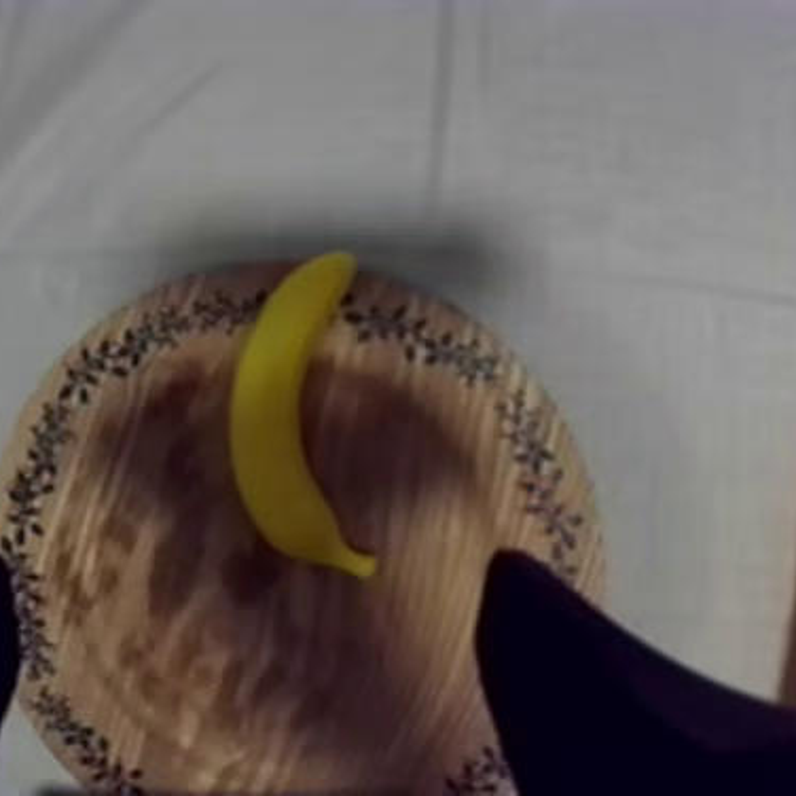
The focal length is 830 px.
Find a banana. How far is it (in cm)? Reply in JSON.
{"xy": [282, 498], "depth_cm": 36.3}
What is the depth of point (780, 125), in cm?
36.5
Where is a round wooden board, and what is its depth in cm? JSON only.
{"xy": [238, 672], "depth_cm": 39.5}
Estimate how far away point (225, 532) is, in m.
0.399
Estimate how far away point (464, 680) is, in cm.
37.2
